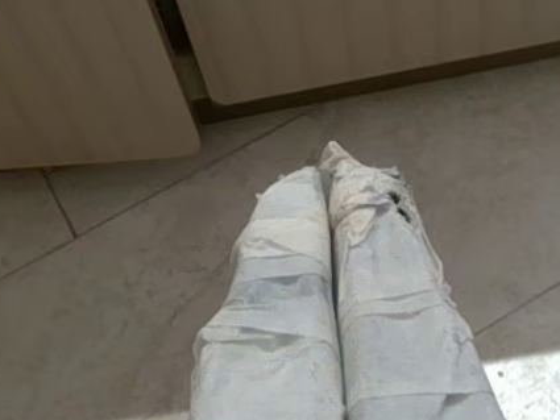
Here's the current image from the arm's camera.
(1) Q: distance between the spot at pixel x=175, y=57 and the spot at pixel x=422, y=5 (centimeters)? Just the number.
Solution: 26.2
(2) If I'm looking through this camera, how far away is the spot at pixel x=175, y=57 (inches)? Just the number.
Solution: 35.8
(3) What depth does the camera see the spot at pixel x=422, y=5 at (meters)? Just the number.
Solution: 0.844
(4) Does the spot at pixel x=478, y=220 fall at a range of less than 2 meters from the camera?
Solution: yep
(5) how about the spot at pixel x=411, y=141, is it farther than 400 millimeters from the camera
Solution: yep
